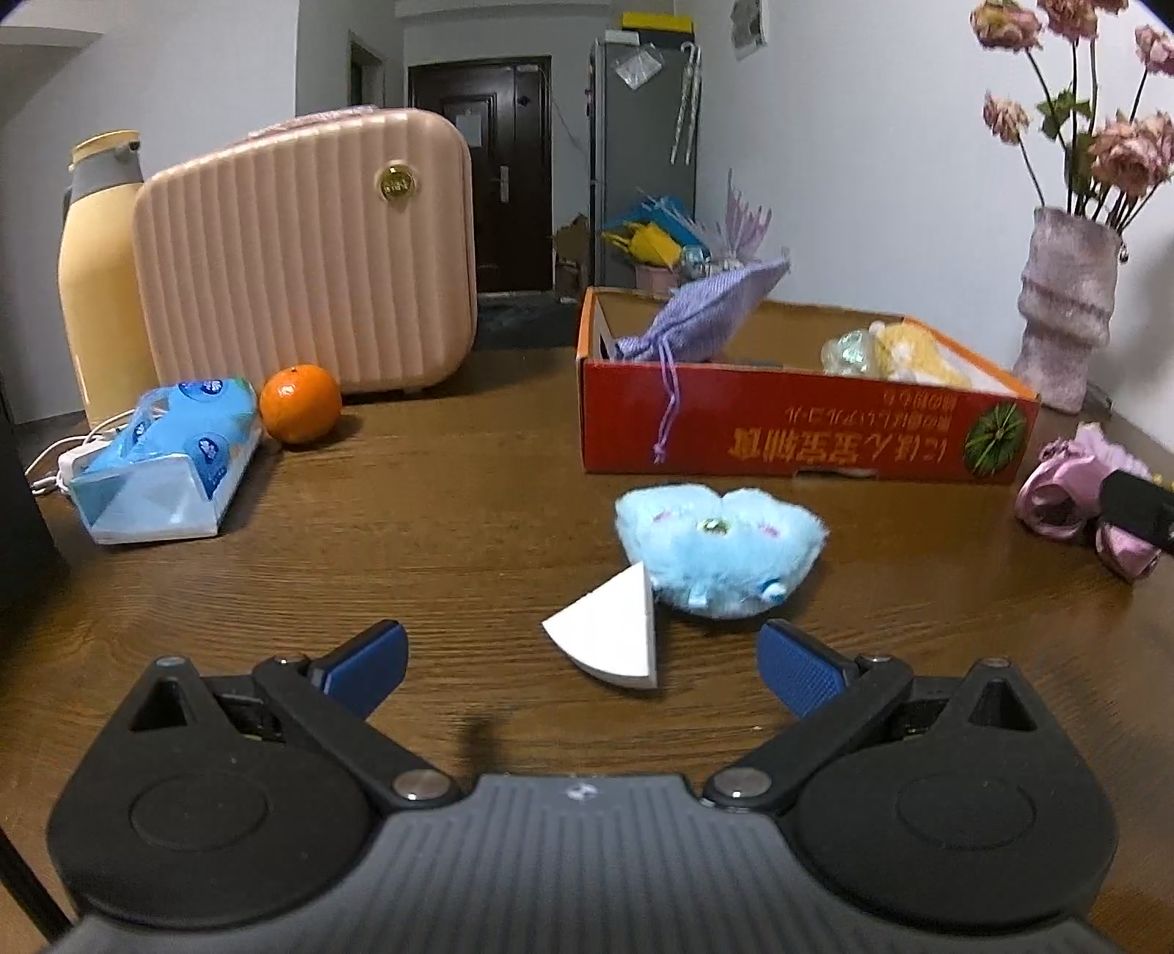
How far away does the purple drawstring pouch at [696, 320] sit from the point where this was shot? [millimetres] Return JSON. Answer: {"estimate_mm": 309}
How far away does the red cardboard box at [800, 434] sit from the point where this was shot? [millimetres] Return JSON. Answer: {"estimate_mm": 307}
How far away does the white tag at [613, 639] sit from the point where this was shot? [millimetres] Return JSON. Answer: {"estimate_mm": 186}
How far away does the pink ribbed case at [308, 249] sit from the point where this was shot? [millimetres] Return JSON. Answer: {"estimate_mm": 355}
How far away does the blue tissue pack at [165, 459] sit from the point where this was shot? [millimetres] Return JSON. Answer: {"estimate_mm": 238}
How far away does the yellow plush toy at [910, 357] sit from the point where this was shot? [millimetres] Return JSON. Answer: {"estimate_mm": 366}
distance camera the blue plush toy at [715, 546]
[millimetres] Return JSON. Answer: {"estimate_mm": 205}
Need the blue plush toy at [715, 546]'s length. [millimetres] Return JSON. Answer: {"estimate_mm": 85}
